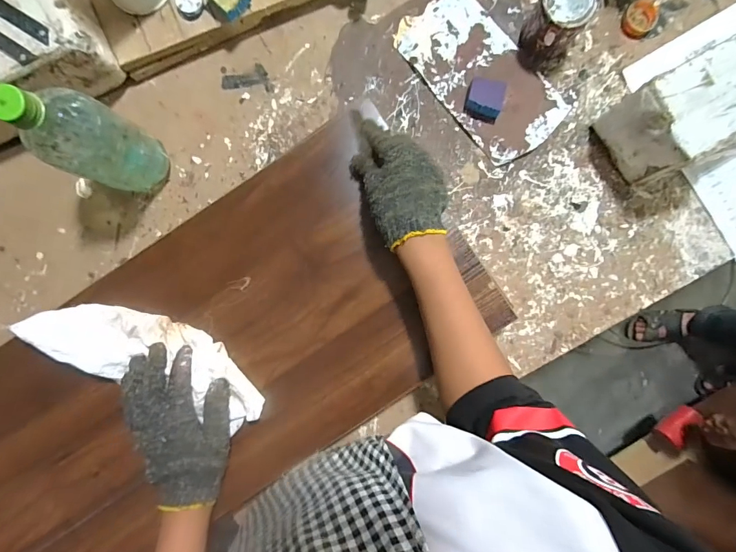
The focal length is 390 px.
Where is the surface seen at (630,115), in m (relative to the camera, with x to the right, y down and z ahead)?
(0.300, -0.184, 0.442)

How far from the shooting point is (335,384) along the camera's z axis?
46.7 cm

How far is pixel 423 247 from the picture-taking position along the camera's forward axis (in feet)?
1.261

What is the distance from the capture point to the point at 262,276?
0.465 meters

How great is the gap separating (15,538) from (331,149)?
609 mm

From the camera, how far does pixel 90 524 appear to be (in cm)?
46.7

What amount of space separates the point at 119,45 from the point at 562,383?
1.334m

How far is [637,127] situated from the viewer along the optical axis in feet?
1.451

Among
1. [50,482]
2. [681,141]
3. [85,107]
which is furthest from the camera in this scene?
[50,482]

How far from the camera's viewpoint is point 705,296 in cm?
139.0

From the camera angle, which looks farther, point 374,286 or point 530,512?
point 374,286

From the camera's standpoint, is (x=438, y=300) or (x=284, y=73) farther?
(x=284, y=73)

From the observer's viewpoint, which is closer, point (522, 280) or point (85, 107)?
point (85, 107)

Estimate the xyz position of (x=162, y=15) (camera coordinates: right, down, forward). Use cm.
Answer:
(-25.3, -32.0, 47.5)

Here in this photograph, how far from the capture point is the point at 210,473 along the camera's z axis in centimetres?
42.2

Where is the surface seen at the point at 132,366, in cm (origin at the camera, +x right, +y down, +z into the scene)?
(-27.2, 10.4, 44.7)

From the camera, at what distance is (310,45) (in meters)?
0.515

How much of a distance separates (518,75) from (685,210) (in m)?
0.287

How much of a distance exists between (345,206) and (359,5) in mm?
284

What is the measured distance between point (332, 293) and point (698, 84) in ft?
1.507

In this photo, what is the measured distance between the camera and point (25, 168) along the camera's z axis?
0.500 metres

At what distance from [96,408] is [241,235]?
0.268 m

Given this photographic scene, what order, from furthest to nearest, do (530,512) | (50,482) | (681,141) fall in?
(50,482), (681,141), (530,512)
